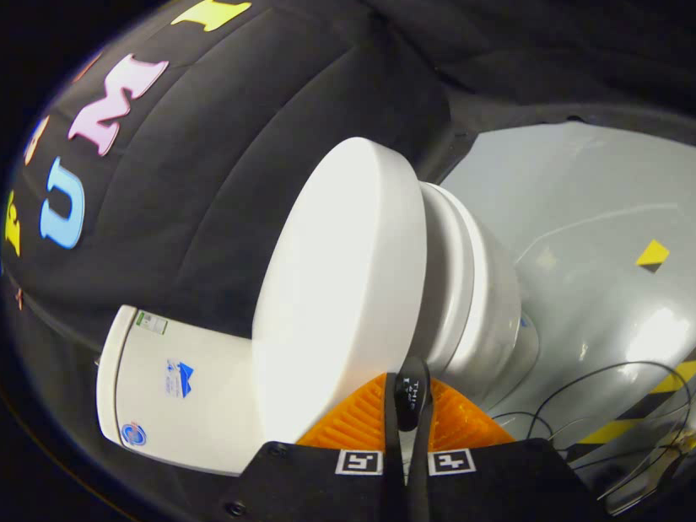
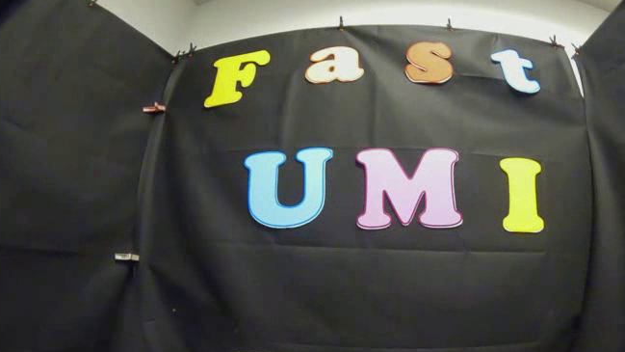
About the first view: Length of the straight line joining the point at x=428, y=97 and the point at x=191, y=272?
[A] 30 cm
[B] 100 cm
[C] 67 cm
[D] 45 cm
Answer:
B
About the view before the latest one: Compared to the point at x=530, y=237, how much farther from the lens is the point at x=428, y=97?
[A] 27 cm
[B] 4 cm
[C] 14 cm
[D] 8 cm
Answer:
A
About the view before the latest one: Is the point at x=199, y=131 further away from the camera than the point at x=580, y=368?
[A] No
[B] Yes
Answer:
B
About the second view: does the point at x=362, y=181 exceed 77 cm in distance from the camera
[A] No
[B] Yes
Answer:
B
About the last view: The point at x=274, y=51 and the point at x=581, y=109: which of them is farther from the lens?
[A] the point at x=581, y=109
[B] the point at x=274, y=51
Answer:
B
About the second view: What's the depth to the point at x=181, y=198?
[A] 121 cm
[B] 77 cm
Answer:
A
